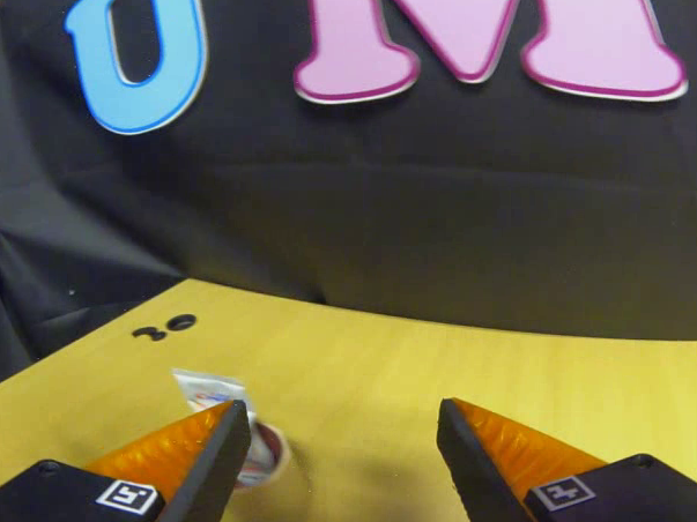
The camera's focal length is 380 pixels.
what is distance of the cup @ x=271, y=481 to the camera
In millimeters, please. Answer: About 195 millimeters from the camera.
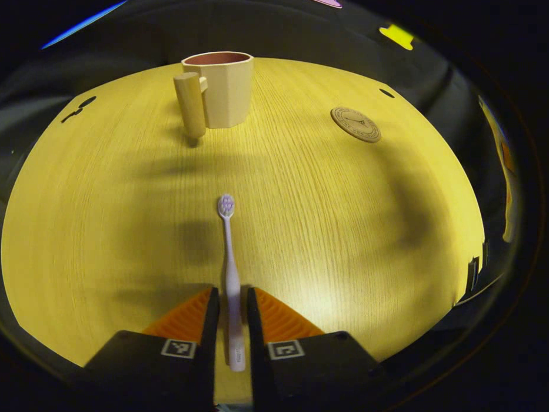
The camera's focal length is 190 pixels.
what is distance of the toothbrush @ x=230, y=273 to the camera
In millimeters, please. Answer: About 135 millimeters from the camera.
